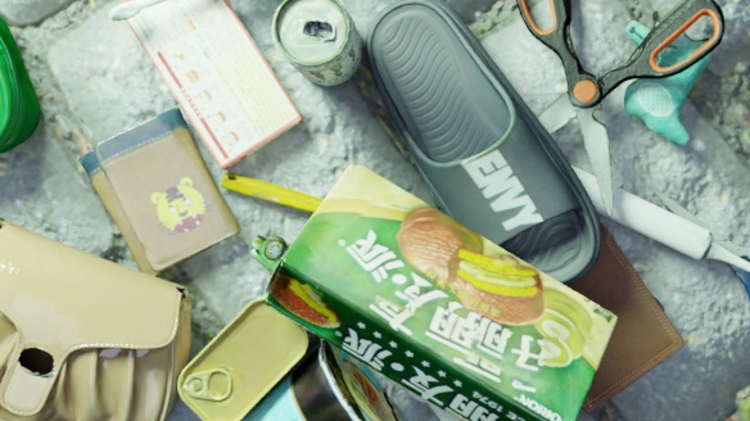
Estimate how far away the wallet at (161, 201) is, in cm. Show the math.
Endpoints: (126, 130), (191, 257)
Real size ≈ 11.4 cm
Size in the image = √((191 − 126)² + (257 − 130)²) = 143 px
Focal length ≈ 1180 px
Depth = focal length × real size ÷ size in the image = 1180 × 11.4 ÷ 143 = 94.1 cm
